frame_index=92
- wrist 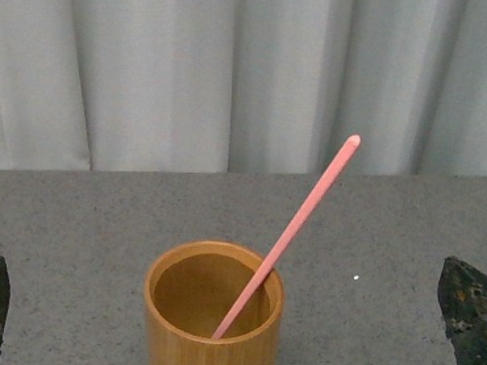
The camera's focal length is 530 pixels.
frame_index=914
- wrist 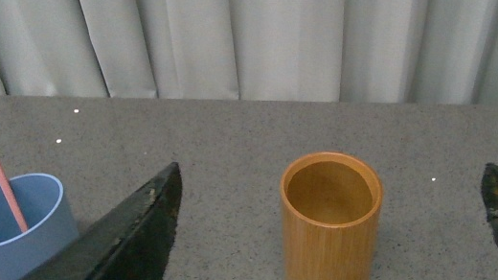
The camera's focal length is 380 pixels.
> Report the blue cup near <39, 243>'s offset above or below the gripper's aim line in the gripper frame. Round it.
Down by 20 cm.
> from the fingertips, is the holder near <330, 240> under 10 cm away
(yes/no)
No.
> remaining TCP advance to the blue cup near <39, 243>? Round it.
13 cm.
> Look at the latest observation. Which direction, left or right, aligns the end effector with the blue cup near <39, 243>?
Left.
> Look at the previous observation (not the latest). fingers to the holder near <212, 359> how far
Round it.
21 cm.
